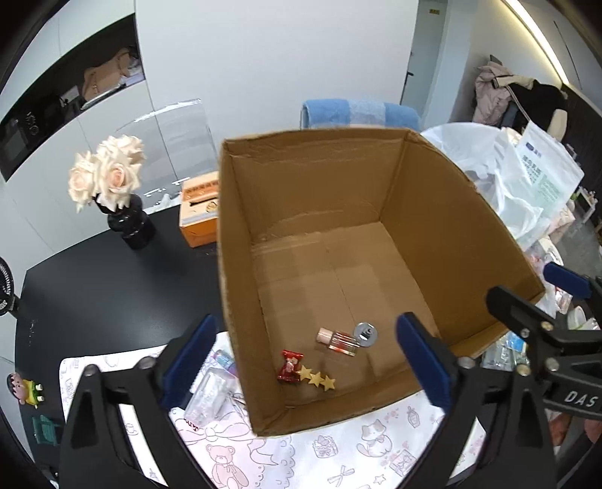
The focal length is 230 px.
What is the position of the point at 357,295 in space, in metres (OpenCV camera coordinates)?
(0.081, 0.073, 0.354)

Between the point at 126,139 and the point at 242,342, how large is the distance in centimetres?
39.0

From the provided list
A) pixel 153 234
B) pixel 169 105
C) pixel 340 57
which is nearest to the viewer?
pixel 153 234

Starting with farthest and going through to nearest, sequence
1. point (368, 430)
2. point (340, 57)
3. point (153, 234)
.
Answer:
point (340, 57)
point (153, 234)
point (368, 430)

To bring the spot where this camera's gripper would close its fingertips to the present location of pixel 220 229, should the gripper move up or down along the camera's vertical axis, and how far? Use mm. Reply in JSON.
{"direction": "up", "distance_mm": 50}

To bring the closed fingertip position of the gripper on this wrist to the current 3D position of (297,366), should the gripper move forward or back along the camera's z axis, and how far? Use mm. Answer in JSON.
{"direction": "forward", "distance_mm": 152}

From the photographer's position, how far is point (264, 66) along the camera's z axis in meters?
0.823

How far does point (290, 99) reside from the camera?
1013 millimetres

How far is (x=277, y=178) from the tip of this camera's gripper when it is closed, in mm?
225

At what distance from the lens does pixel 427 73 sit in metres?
1.715

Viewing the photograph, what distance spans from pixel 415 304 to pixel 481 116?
7.201 ft

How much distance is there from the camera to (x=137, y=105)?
2.287 feet

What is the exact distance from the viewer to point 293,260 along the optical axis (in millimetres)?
387

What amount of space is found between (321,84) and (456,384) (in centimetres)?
129.8

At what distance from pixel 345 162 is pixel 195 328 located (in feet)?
0.963

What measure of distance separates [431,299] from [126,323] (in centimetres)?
53.2

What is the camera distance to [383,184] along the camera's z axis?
0.364 meters

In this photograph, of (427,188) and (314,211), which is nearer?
(427,188)

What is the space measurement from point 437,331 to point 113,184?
561 mm

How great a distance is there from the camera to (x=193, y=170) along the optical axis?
94.9cm

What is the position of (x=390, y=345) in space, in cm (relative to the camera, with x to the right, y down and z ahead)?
(12.7, 14.4, 30.9)

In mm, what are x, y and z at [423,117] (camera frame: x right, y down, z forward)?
(1395, -1563, 2178)

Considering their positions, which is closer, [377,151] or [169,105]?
[377,151]

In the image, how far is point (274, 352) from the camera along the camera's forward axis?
0.982 feet

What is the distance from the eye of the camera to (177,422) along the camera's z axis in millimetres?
231

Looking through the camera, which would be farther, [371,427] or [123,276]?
[123,276]

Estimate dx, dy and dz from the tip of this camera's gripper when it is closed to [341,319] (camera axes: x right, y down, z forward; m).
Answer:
(0.053, 0.070, 0.201)
